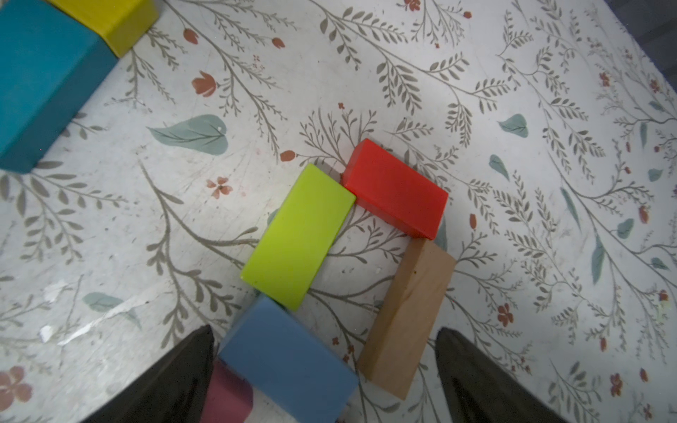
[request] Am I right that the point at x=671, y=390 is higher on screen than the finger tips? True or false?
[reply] False.
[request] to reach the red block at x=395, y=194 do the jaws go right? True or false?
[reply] true
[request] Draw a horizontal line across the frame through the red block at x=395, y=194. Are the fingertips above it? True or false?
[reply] False.
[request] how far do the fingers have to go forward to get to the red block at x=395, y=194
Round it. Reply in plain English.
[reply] Around 2 inches to go.
